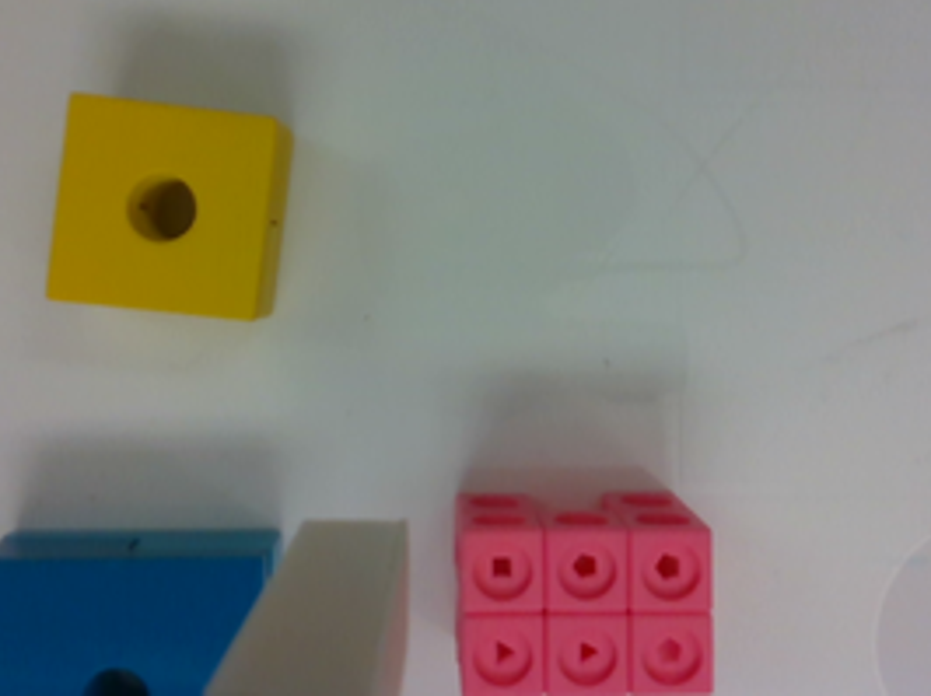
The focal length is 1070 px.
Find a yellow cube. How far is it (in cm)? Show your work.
Position in the image: (173, 194)
Opposite edges: (158, 308), (182, 110)
Size in the image = √((182 - 158)² + (308 - 110)²) = 199 px
True size ≈ 4.7 cm
Distance = focal length · true size / size in the image = 1070 · 4.7 / 199 = 25.3 cm
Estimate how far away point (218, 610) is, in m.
0.251
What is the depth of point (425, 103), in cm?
28.0
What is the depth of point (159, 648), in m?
0.251
